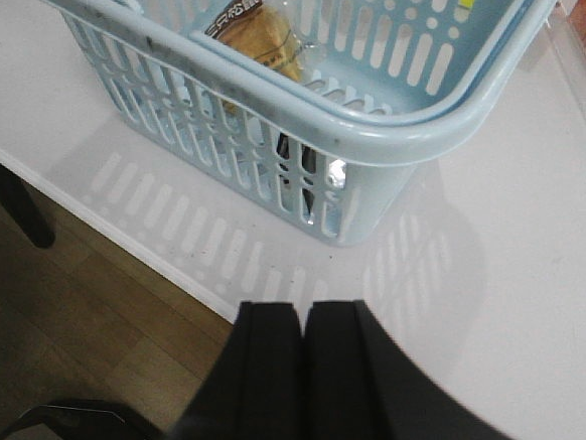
**What distance separates pixel (356, 182) from the camera? (Unit: cm) Answer in a sentence.**
The distance from the camera to pixel (356, 182) is 29 centimetres.

**Distance of pixel (306, 406) from the lens? (Unit: cm) Answer in a sentence.**
The camera sees pixel (306, 406) at a depth of 8 centimetres.

**Could you estimate how far pixel (151, 175) is from the camera? (Unit: cm) Answer in a sentence.**
From where the picture was taken, pixel (151, 175) is about 43 centimetres away.

**Judging from the image, how far is pixel (100, 254) from pixel (306, 406)? (Unit: cm) Answer in a sentence.**
The real-world distance between pixel (100, 254) and pixel (306, 406) is approximately 124 centimetres.

**From the camera, how far is pixel (2, 248)? (Unit: cm) Answer in a sentence.**
The camera sees pixel (2, 248) at a depth of 124 centimetres.

**Estimate depth: pixel (100, 254). (Unit: cm) Answer in a sentence.**
Pixel (100, 254) sits 123 centimetres from the camera.

**What's the distance to pixel (87, 107) from the camera position? (Unit: cm) Answer in a sentence.**
Pixel (87, 107) is at a depth of 46 centimetres.

